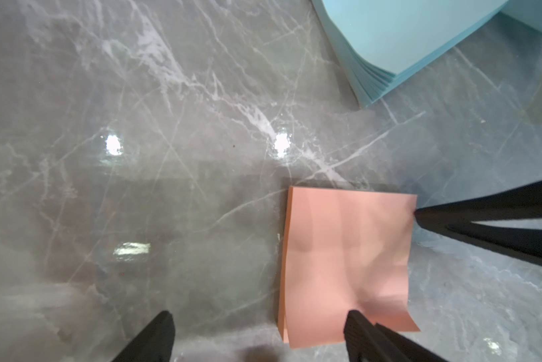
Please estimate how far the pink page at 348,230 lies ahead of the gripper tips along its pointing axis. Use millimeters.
Roughly 40mm.
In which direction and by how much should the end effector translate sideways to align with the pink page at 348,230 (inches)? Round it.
Around 2in right.
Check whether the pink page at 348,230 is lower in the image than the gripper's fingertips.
No.
